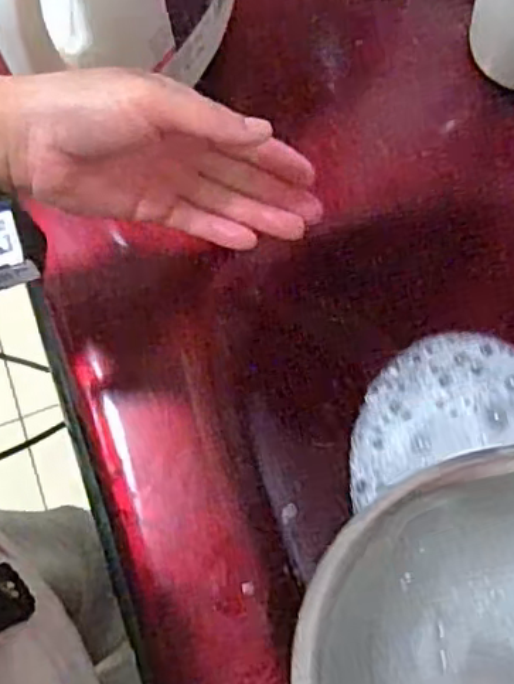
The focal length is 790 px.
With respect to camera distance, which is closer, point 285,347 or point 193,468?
point 193,468

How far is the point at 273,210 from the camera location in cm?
41.1

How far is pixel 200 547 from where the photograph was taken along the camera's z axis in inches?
19.09

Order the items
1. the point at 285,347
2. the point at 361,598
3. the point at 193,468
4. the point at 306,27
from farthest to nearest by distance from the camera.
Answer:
the point at 306,27
the point at 285,347
the point at 193,468
the point at 361,598

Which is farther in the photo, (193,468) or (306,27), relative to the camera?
(306,27)

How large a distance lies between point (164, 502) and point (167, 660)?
9.0cm

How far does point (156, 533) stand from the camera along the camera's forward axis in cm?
48.9

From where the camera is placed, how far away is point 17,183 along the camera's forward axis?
36.2 centimetres

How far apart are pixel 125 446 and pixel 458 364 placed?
251mm

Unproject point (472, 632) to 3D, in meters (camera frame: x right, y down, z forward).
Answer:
(0.124, 0.166, 0.461)

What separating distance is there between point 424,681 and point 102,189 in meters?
0.316

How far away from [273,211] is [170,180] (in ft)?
0.183

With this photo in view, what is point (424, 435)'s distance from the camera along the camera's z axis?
1.913 ft

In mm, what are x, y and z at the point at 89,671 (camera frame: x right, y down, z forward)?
(-96, 190, 469)

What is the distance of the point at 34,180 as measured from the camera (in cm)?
36.0

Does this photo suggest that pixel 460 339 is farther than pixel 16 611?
Yes

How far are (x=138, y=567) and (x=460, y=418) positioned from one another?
0.254m

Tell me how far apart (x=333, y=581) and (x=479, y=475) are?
117mm

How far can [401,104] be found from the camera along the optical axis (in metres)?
0.608

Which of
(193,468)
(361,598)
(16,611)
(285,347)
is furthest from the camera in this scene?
(285,347)

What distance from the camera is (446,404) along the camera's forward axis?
58.5cm

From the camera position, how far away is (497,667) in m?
0.455

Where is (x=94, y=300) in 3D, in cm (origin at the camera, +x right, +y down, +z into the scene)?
(-10.6, -2.7, 52.0)
